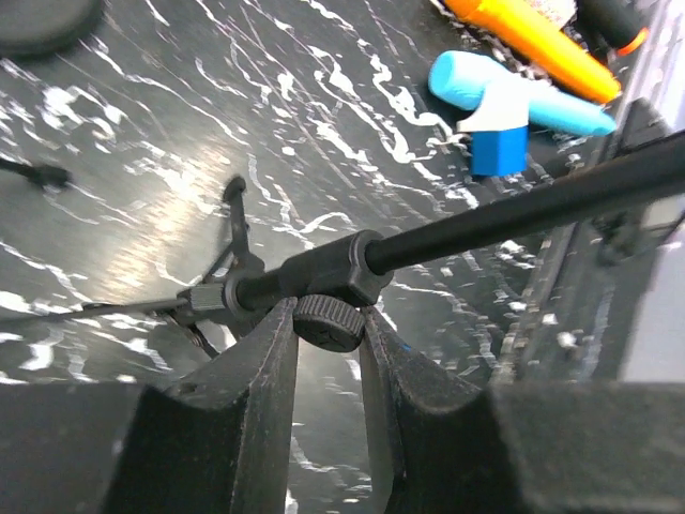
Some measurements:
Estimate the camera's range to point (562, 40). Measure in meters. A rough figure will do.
Approximately 0.42 meters.
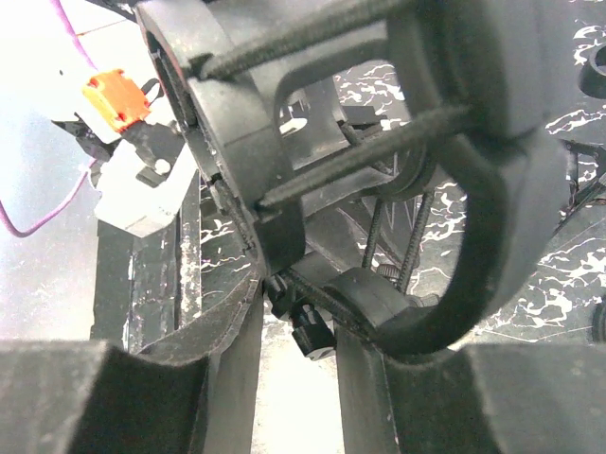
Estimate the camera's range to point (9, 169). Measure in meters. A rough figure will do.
Approximately 0.61 meters.
